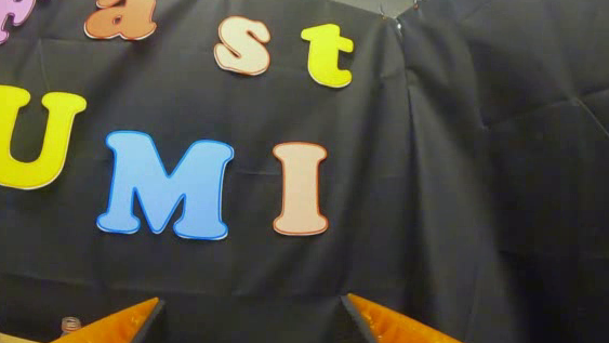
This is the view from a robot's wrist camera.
Q: Please give distance of pixel 31,100 from pixel 533,211. In cm, please. Tell me briefly.
A: Best guess: 138.1 centimeters.
Q: Compared with pixel 533,211, is pixel 142,104 closer to the camera? (Y/N)
A: N
Q: What's the camera's distance to pixel 31,100? In cm, please. Tell me briefly.
A: Depth: 74.3 centimeters.
Q: Report the point-to-point distance between pixel 131,41 and pixel 142,104. In cm, please. Tell me briefly.
A: Approximately 25.3 centimeters.
